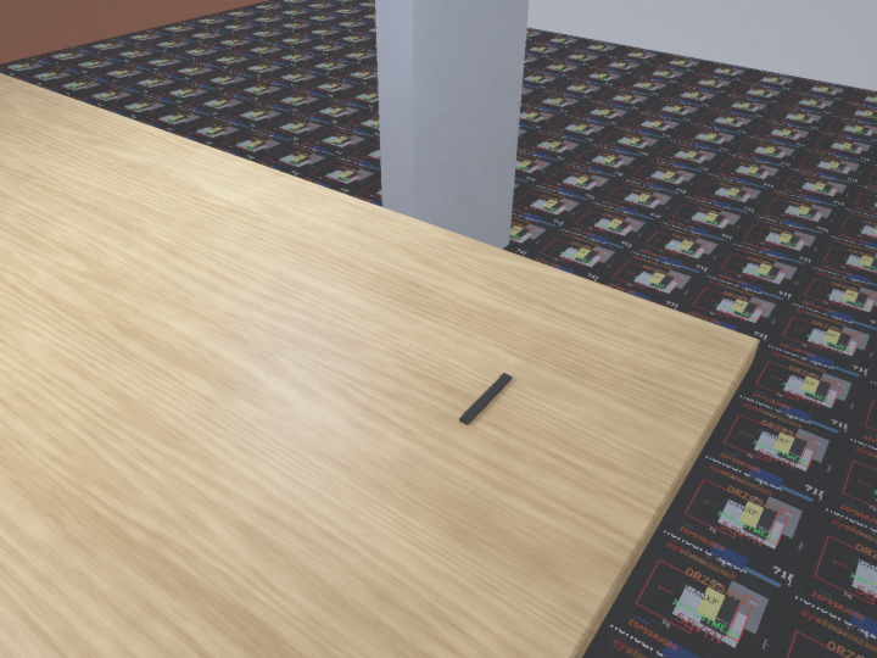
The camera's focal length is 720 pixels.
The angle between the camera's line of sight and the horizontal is 36°.
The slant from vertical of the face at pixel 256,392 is 90°.
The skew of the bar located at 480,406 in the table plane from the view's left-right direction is 55°.
